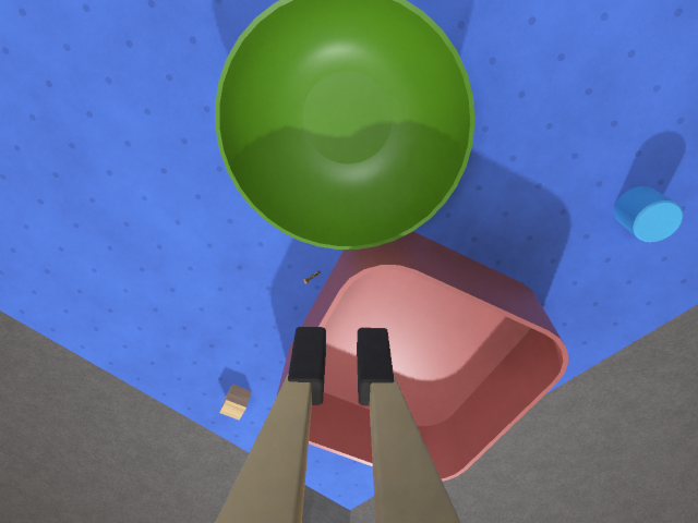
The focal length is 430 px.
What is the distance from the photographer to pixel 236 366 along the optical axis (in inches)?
18.51

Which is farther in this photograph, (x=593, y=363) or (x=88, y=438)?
(x=88, y=438)

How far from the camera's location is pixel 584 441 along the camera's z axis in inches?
62.73

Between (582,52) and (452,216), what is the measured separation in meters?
0.148

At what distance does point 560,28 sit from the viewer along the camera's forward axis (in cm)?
29.7

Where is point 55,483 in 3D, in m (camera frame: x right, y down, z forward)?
(-1.294, 0.977, 1.892)

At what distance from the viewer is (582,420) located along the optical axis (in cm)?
153.7

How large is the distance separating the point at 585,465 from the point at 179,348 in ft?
5.797

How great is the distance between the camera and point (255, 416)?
1.670ft

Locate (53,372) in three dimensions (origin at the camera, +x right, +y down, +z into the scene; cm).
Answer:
(-106.2, 39.8, 154.7)

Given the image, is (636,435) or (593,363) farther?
(636,435)

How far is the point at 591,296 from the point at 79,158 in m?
0.471

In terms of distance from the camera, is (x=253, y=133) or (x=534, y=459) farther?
(x=534, y=459)

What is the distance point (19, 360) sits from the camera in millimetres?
1526

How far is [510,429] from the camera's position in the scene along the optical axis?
62.23 inches

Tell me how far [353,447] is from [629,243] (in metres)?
0.322

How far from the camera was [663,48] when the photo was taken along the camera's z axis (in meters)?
0.299
